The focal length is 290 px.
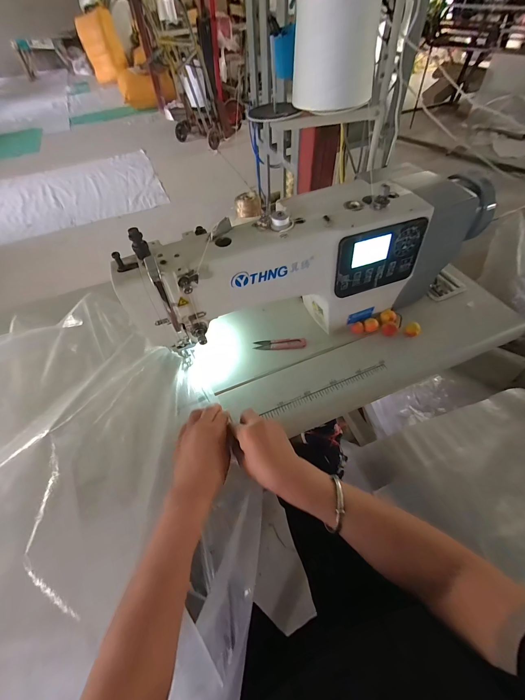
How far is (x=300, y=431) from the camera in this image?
47.8cm

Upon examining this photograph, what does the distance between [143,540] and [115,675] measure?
10.6 cm

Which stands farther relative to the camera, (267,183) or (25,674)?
(267,183)

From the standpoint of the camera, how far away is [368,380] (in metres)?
0.502

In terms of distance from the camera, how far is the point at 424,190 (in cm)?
49.3

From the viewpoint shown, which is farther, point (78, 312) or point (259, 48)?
point (259, 48)

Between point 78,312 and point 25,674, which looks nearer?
point 25,674

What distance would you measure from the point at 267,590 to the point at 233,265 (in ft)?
3.087

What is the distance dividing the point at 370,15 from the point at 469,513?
941mm

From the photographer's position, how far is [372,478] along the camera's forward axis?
28.23 inches

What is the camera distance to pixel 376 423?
108.3cm

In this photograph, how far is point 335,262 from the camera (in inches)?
16.72

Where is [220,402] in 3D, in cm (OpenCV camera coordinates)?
(-7.2, 9.0, 49.4)

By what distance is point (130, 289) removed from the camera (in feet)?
1.200

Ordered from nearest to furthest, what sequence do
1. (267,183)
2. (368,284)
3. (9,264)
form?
1. (368,284)
2. (267,183)
3. (9,264)

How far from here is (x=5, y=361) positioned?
515 millimetres

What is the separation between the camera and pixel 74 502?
37.3 centimetres

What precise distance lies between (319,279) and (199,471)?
0.317 meters

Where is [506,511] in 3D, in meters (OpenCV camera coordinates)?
(0.505, 0.333, 0.595)

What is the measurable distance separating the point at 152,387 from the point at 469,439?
75.6 centimetres

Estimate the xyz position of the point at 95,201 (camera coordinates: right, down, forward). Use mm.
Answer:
(-1339, -1195, 2313)

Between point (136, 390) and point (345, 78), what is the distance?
2.211 ft

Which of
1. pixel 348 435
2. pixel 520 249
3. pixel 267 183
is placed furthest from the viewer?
pixel 267 183
